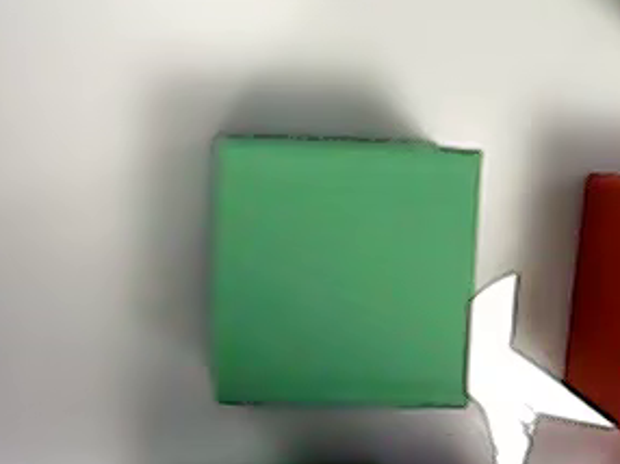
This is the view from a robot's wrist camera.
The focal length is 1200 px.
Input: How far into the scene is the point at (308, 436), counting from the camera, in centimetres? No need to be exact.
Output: 11 centimetres, roughly.
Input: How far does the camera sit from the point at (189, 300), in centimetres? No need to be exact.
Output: I'd estimate 11 centimetres.
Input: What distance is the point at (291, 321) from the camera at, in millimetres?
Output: Roughly 96 millimetres from the viewpoint.
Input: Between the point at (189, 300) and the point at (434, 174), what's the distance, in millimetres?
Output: Looks like 30 millimetres.
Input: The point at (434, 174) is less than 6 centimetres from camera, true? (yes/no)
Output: no
